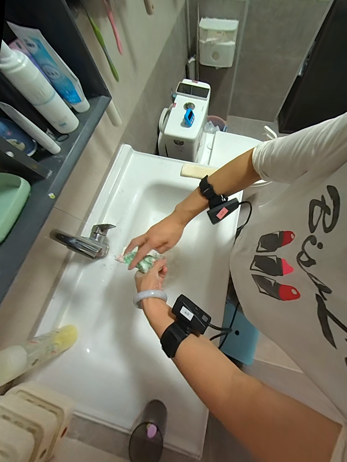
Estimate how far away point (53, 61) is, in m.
0.32
